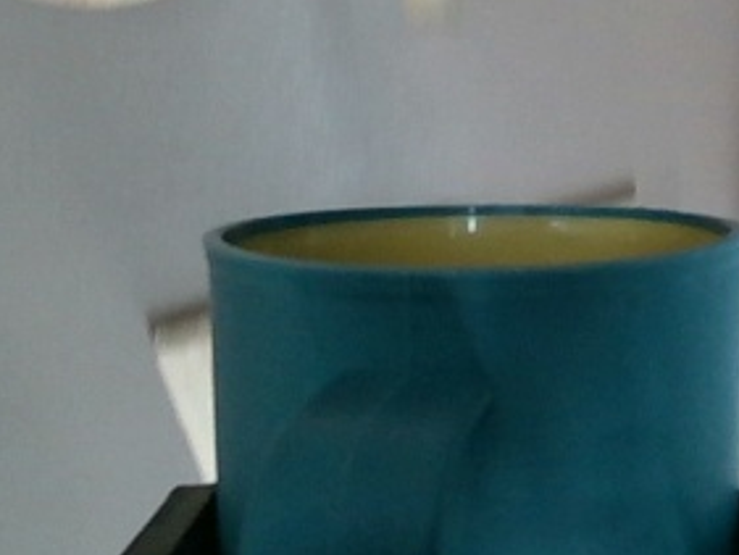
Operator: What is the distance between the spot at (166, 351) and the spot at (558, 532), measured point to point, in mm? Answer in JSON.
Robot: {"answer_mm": 384}
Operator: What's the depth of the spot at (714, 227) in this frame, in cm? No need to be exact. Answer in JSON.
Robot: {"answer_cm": 16}
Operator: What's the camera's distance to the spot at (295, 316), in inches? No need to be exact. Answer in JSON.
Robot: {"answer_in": 4}
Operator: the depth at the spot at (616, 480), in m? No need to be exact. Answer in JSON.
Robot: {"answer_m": 0.11}
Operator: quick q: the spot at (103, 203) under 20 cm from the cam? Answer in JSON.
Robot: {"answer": false}
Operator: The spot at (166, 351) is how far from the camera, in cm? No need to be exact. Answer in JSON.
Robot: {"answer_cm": 48}
